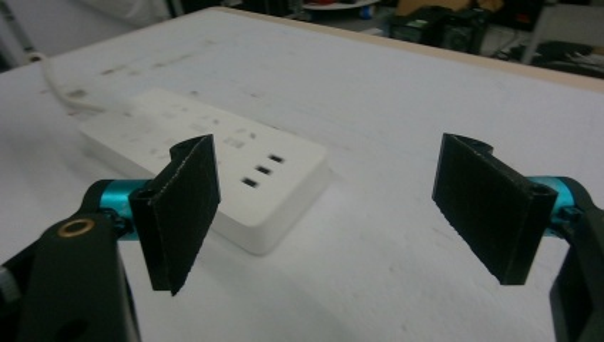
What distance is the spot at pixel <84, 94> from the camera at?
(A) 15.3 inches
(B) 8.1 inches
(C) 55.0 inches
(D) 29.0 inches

A

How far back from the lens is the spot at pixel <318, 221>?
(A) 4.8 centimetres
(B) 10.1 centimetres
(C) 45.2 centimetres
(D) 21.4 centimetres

D

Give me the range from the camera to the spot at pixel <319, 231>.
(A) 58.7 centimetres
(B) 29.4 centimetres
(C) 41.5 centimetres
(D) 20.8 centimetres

D

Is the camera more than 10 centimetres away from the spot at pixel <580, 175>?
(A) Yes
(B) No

A

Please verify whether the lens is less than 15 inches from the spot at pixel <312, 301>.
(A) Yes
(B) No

A

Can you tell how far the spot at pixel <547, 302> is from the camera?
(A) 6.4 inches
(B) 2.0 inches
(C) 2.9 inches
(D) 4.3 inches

A

